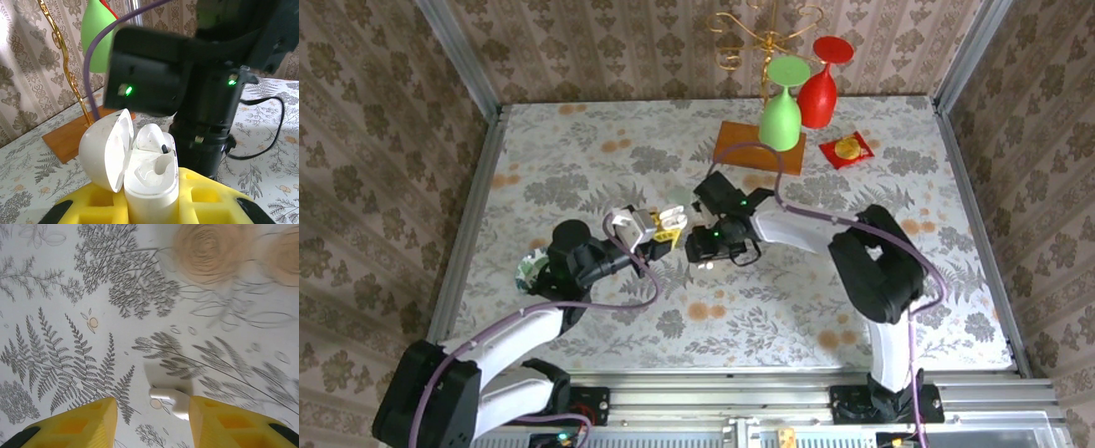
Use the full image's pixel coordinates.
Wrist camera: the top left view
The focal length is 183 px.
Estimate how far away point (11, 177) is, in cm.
37.3
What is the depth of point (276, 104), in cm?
47.7
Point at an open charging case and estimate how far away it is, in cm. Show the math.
Pixel: (149, 184)
Edges: (82, 166), (177, 166)
Span in the image = 177 - 82 = 95 px
Real span ≈ 3.6 cm
Depth = focal length · real span / span in the image = 183 · 3.6 / 95 = 6.9 cm
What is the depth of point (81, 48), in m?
0.63
